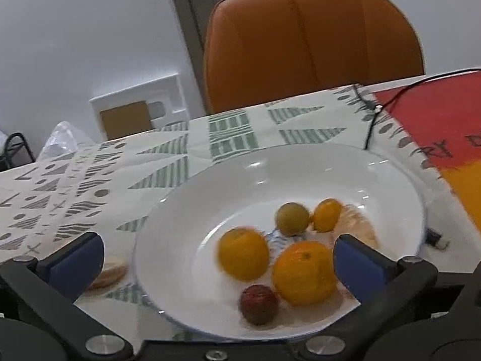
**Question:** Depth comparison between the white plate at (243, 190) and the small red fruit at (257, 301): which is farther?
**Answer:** white plate

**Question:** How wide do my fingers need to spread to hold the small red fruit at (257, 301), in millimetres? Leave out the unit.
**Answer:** 24

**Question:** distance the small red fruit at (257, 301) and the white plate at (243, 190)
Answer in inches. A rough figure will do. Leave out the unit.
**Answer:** 5

